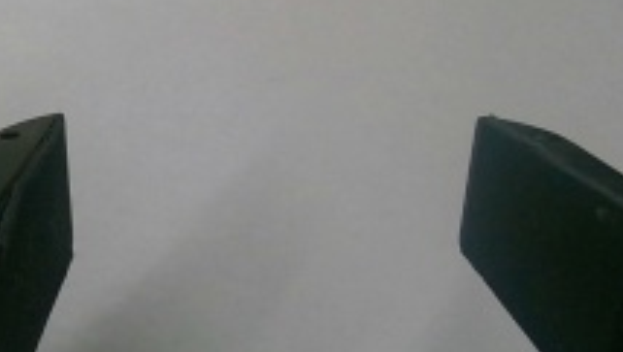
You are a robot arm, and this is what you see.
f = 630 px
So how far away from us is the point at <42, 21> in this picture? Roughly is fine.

The camera is 17 cm from the point at <42, 21>.

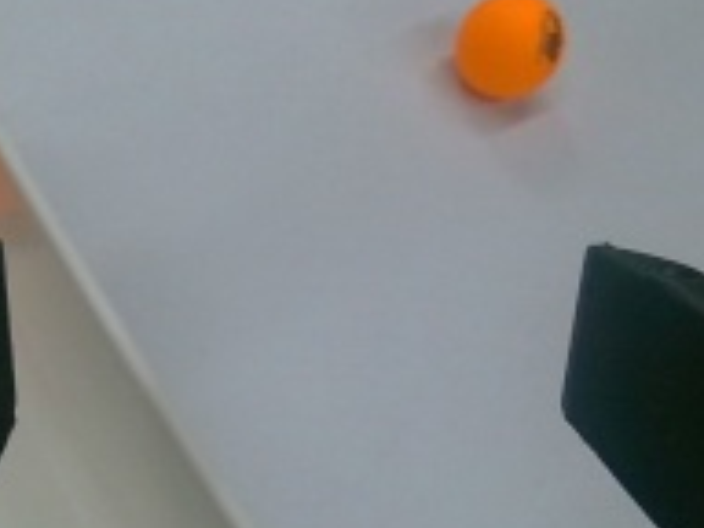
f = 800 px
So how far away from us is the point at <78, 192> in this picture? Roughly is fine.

The camera is 26 cm from the point at <78, 192>.

